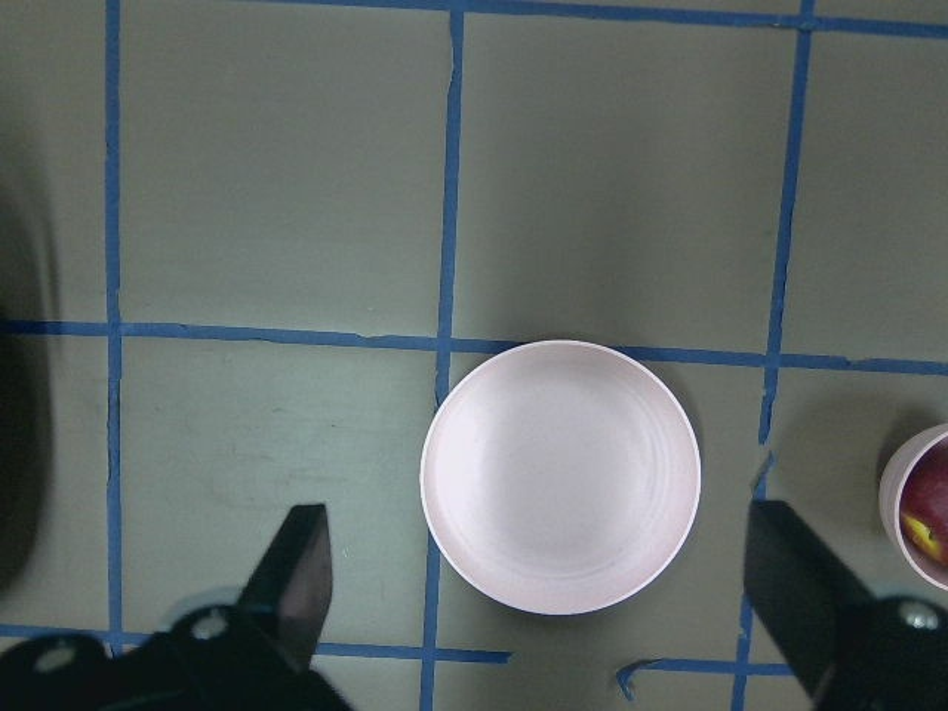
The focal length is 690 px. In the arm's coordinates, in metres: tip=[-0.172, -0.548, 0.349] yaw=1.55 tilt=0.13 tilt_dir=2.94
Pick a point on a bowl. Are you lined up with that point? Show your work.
Bowl: pixel (560, 462)
Where the gripper would land: (503, 370)
Offset right in the image ≈ 0.041 m
Offset up in the image ≈ -0.070 m
Image right, in the arm's axes = (cos(yaw), sin(yaw)) = (cos(1.55), sin(1.55)) = (0.021, 1.000)
Image up, in the arm's axes = (-sin(yaw), cos(yaw)) = (-1.000, 0.021)
Move = offset right · image right + offset up · image up = 0.041 · (0.021, 1.000) + (-0.070) · (-1.000, 0.021) = (0.071, 0.040) m
Goal = tip + move = (-0.172, -0.548) + (0.071, 0.040) = (-0.101, -0.508) m
Distance to move = √(0.071² + 0.040²) = 0.081 m
Lined up (within 0.02 m)? 0.081 ≥ 0.02, so no
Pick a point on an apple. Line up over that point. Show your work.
Apple: pixel (923, 507)
Where the gripper would land: (503, 370)
Offset right in the image ≈ 0.284 m
Offset up in the image ≈ -0.094 m
Image right, in the arm's axes = (cos(yaw), sin(yaw)) = (cos(1.55), sin(1.55)) = (0.021, 1.000)
Image up, in the arm's axes = (-sin(yaw), cos(yaw)) = (-1.000, 0.021)
Move = offset right · image right + offset up · image up = 0.284 · (0.021, 1.000) + (-0.094) · (-1.000, 0.021) = (0.100, 0.282) m
Goal = tip + move = (-0.172, -0.548) + (0.100, 0.282) = (-0.072, -0.266) m
Distance to move = √(0.100² + 0.282²) = 0.299 m
Lined up before moving (within 0.02 m)? 0.299 ≥ 0.02, so no
